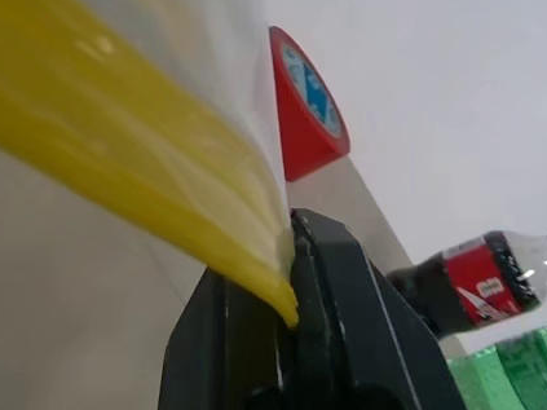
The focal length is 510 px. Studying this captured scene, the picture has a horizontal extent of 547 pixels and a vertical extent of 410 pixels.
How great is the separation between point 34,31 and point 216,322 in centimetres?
4.3

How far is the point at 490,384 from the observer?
0.427 m

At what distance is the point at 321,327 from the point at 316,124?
325 millimetres

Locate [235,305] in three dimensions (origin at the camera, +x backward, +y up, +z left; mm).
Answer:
(-67, -13, 5)

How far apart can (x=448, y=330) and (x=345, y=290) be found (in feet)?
1.263

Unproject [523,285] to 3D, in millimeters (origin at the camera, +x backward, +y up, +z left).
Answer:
(-383, -56, -176)

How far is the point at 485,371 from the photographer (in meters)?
0.430

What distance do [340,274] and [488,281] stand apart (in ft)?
1.179

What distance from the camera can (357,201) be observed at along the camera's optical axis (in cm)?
57.3

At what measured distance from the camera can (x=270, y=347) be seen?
0.062 m

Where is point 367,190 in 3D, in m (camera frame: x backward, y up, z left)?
(-0.635, 0.018, -0.113)

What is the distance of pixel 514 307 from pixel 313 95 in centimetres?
21.5

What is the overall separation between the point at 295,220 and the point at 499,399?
0.407 metres

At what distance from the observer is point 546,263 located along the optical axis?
389mm

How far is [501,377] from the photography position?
0.421 metres

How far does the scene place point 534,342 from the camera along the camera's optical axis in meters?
0.409

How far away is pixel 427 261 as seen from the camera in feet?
1.408

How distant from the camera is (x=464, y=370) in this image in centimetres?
44.3
